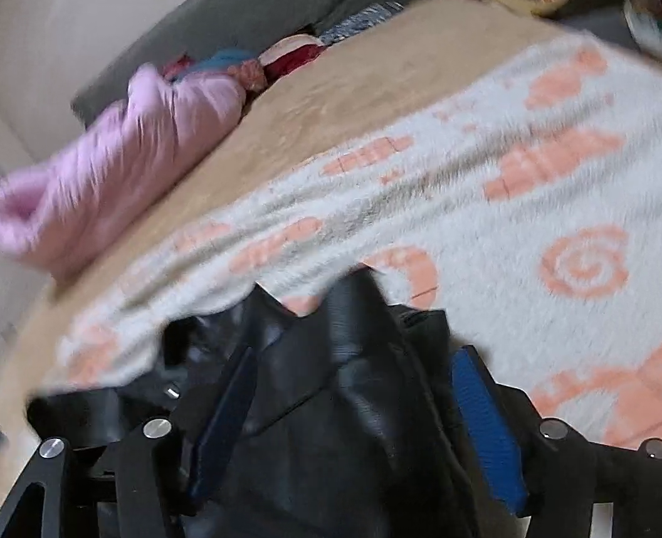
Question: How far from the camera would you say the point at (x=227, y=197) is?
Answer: approximately 69.9 centimeters

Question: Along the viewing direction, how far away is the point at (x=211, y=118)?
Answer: approximately 106.6 centimeters

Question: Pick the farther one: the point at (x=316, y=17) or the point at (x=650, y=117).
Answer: the point at (x=316, y=17)

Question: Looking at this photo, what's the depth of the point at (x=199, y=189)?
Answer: approximately 85.3 centimeters

